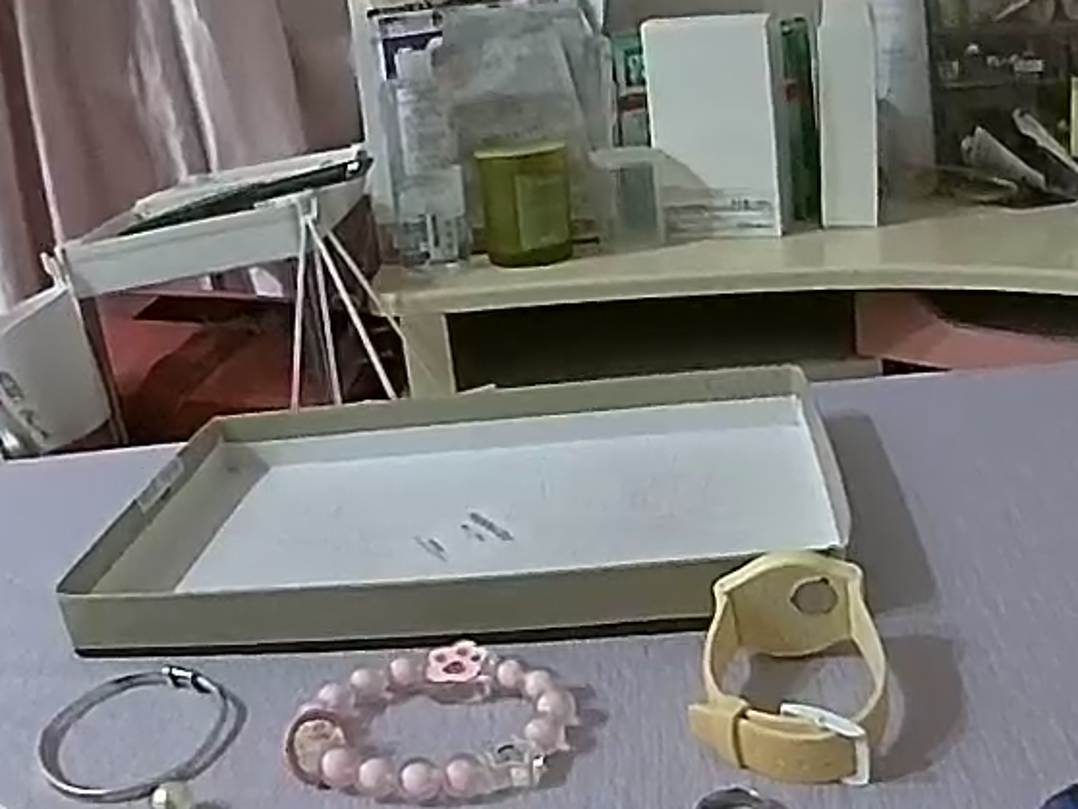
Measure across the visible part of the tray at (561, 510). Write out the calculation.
Actual span ≈ 31.9 cm
Edge pixels: (84, 555), (840, 487)
Apparent span = √((840 − 84)² + (555 − 487)²) = 759 px
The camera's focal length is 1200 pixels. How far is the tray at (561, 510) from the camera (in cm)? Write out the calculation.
Distance from the camera = focal length × actual span ÷ apparent span = 1200 × 31.9 ÷ 759 = 50.4 cm
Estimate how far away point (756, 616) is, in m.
0.372
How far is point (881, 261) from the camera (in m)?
0.884
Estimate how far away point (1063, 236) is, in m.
0.891
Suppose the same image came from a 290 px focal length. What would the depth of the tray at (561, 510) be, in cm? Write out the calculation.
Distance from the camera = focal length × actual span ÷ apparent span = 290 × 31.9 ÷ 759 = 12.2 cm
